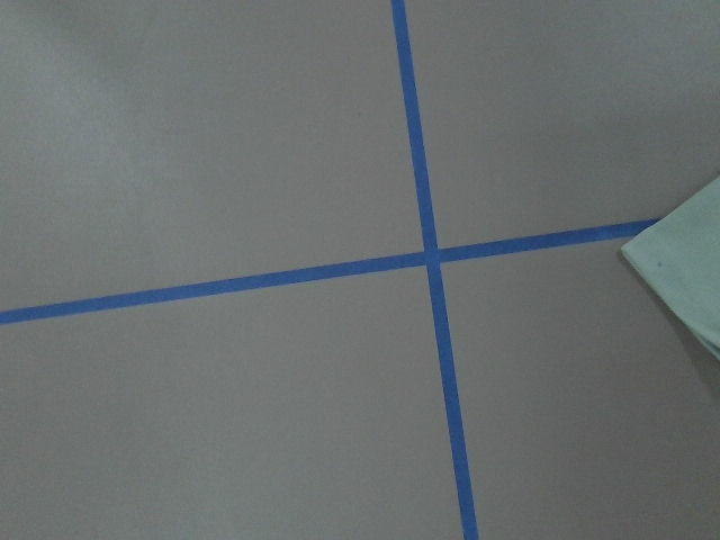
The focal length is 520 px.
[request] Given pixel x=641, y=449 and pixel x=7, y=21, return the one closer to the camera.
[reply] pixel x=641, y=449
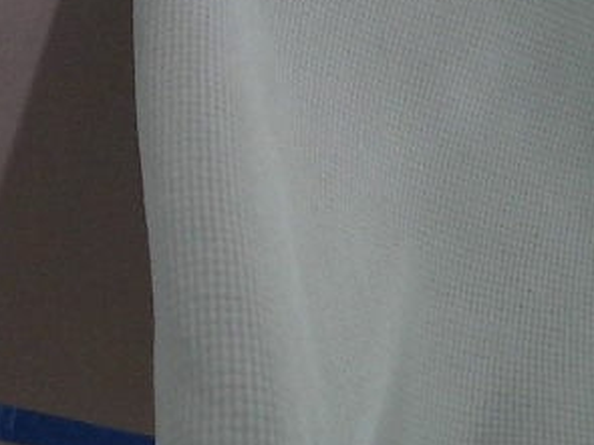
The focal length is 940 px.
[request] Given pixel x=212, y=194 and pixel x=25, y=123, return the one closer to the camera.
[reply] pixel x=212, y=194
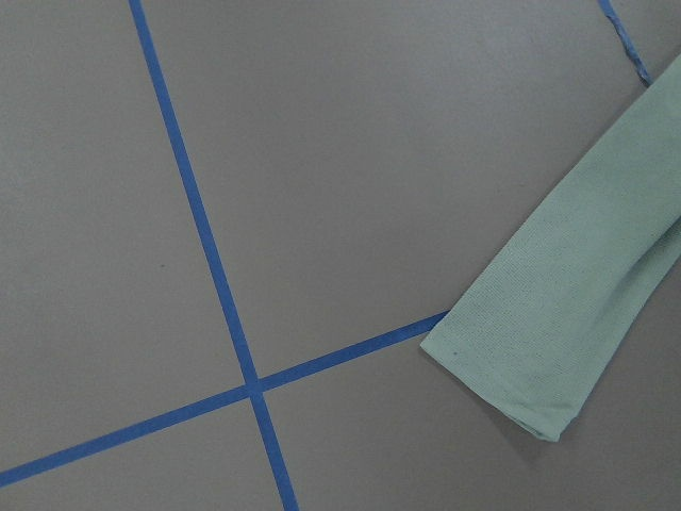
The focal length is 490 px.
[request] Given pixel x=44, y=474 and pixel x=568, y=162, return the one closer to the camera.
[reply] pixel x=44, y=474
